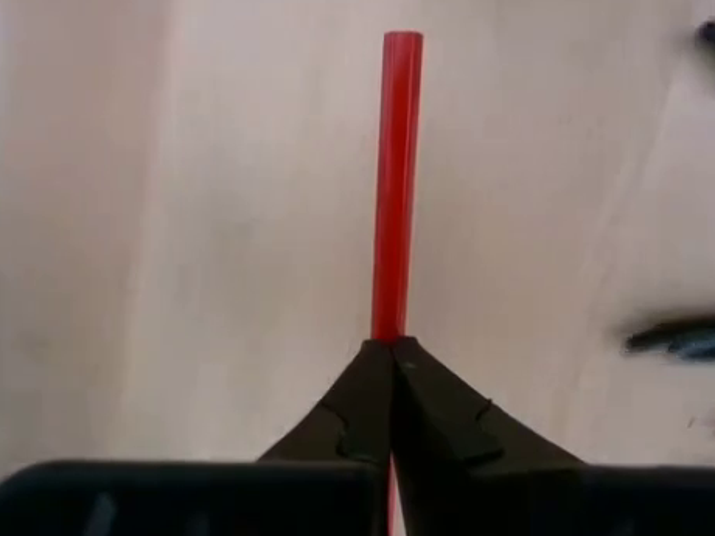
> Need depth of point column 338, row 418 from the camera. Use a full sentence.
The estimated depth of point column 338, row 418 from the camera is 6.8 cm.
> Estimate the distance between the camera and point column 673, row 490. Use a full sentence.
The camera is separated from point column 673, row 490 by 3.5 cm.
> How long would a straight line from point column 555, row 106 to point column 426, row 111 be? Use a full sentence.
Going straight from point column 555, row 106 to point column 426, row 111 covers 3.6 cm.
> Work out how far point column 338, row 418 is from point column 673, row 490. Reply in plain English.
Straight-line distance, point column 338, row 418 to point column 673, row 490: 4.1 cm.
